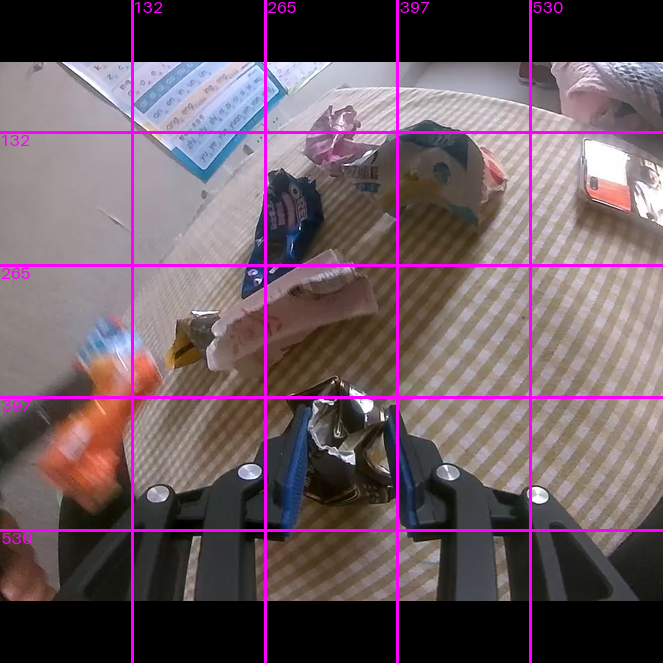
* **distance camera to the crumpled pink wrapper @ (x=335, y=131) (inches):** 8.8
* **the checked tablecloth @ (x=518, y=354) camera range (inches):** 4.9
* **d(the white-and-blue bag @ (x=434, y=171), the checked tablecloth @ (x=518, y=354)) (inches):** 3.9
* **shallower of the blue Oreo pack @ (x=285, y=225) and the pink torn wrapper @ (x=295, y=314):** pink torn wrapper
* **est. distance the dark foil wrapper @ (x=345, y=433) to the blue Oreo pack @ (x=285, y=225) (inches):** 6.9
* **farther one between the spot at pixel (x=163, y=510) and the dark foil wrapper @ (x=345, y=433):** dark foil wrapper @ (x=345, y=433)
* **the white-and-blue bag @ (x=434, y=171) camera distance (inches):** 5.2
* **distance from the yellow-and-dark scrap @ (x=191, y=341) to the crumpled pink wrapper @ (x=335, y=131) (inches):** 8.3
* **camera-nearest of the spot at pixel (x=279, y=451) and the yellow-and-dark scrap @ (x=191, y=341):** spot at pixel (x=279, y=451)
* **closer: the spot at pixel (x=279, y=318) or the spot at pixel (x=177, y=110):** spot at pixel (x=279, y=318)
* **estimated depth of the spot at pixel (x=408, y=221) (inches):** 7.5
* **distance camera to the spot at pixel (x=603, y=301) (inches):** 4.2
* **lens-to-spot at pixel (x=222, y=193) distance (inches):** 14.8
